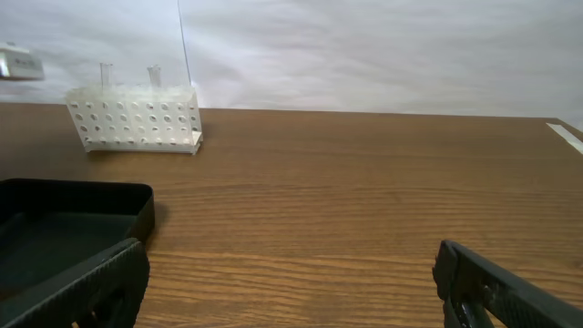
Should the hand be moved left or right to match up with the rack at (137, 120)? Answer: Left.
How far ahead along the tool axis is the rack at (137, 120) from the TCP? Answer: Approximately 13 in.
